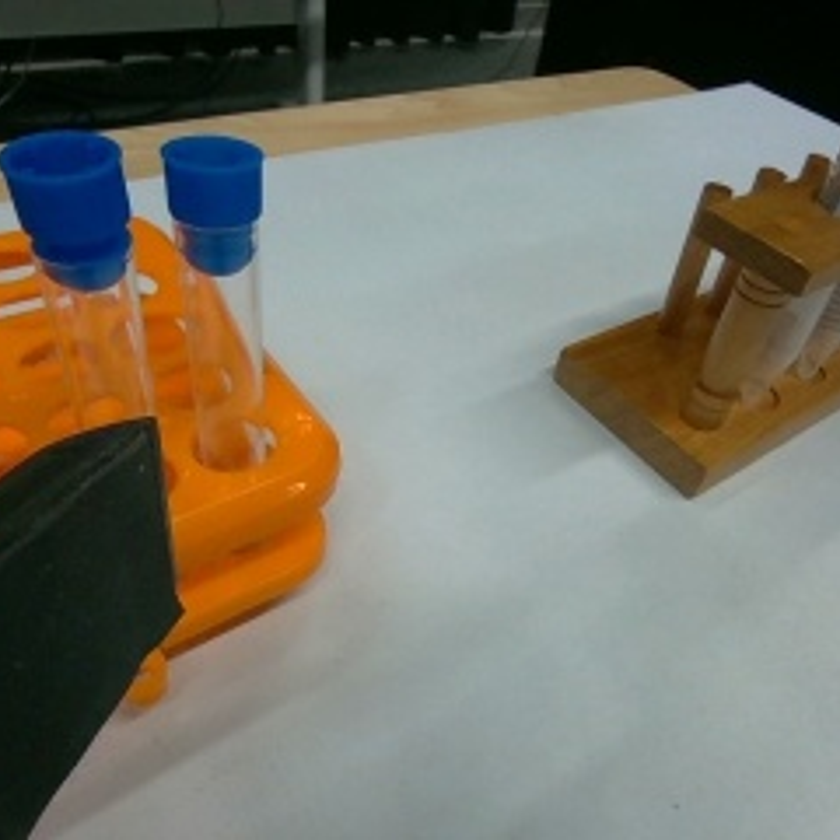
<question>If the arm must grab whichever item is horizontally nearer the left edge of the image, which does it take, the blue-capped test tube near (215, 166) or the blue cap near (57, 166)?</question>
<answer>the blue cap</answer>
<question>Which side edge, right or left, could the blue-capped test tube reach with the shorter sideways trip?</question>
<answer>left</answer>
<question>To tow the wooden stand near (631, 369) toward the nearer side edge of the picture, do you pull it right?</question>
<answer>yes</answer>
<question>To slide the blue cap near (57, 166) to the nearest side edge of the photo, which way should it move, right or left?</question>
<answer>left</answer>
